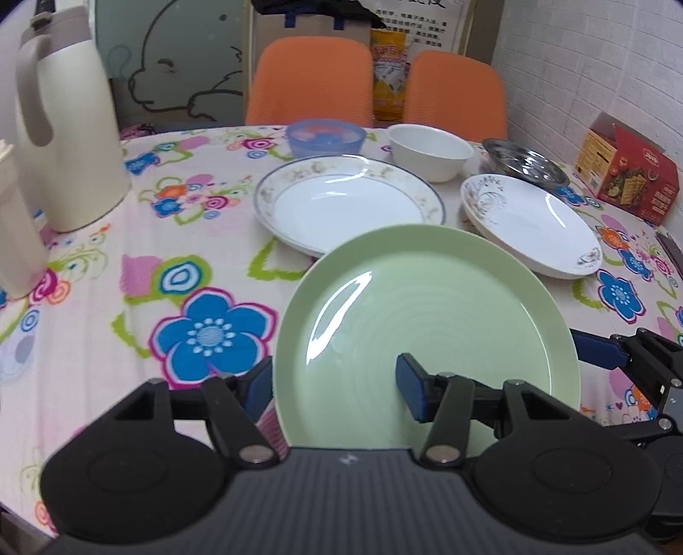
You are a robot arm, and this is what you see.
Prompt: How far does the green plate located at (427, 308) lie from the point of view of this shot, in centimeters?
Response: 17.7

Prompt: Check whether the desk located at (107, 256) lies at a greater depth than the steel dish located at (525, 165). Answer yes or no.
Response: no

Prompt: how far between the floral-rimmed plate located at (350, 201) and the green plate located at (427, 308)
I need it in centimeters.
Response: 17.7

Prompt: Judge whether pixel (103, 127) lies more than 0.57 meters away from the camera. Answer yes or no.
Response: no

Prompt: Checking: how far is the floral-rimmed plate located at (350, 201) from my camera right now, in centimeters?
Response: 31.7

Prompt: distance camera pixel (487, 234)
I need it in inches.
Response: 10.5

